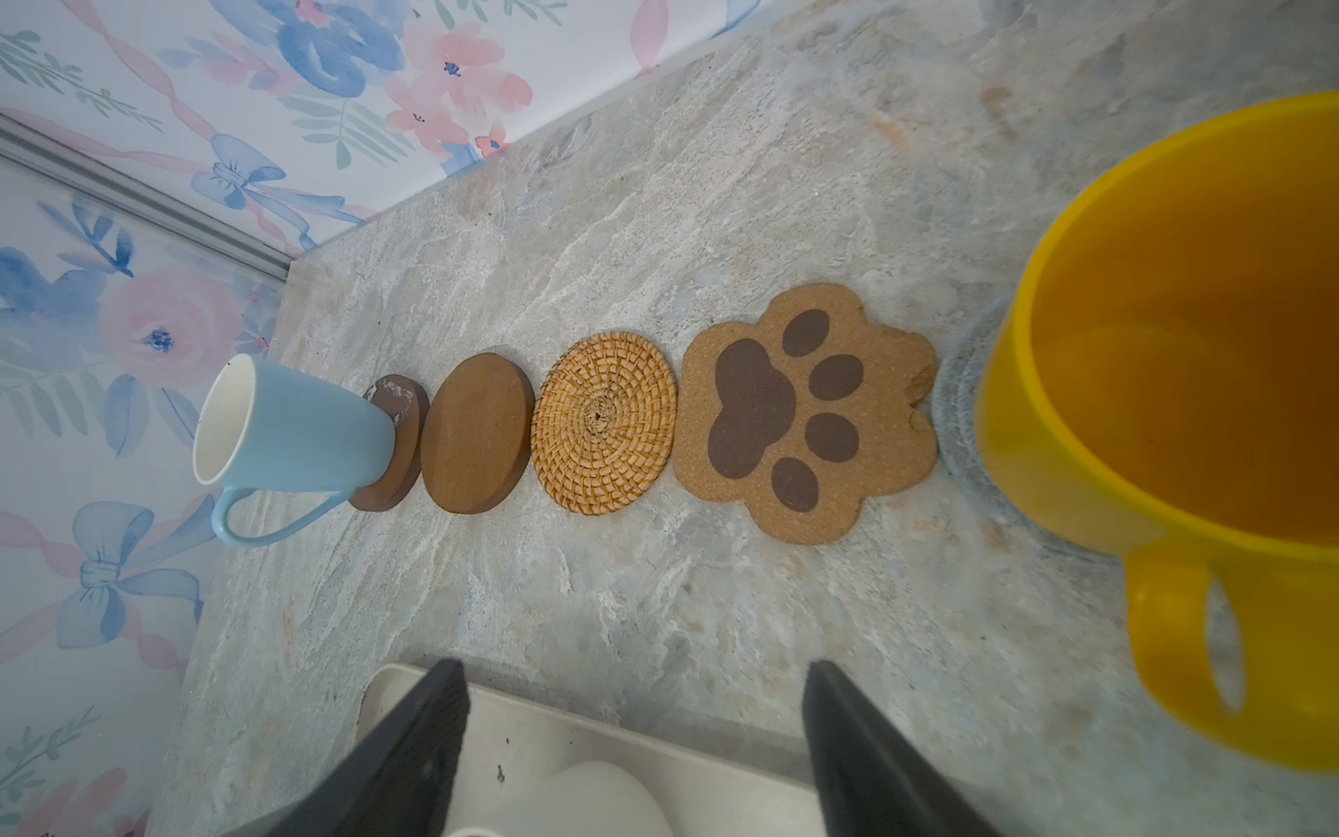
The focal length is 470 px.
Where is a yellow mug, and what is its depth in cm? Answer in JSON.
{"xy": [1175, 363], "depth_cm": 15.6}
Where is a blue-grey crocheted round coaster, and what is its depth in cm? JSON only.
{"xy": [957, 392], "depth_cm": 19.1}
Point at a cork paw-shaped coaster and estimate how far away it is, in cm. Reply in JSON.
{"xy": [804, 412], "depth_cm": 22.1}
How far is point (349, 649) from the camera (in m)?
0.37
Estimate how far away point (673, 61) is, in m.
0.34
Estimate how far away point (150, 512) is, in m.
0.55
